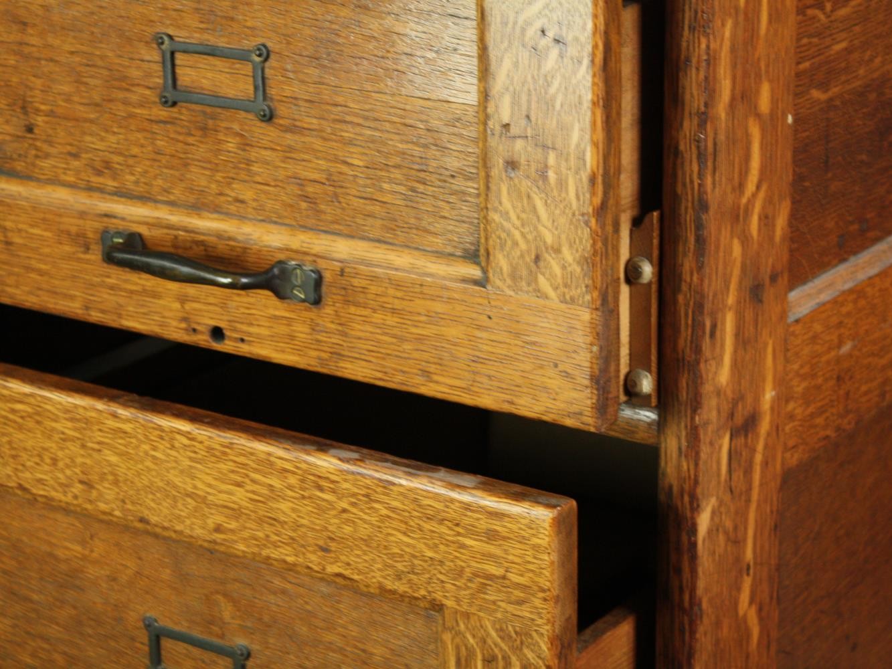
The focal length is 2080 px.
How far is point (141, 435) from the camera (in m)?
1.11
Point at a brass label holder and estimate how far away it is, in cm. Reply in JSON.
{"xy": [206, 98], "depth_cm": 110.0}
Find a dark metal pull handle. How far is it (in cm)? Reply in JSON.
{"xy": [210, 276], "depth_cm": 109.6}
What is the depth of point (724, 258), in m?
1.03
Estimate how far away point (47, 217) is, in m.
1.19
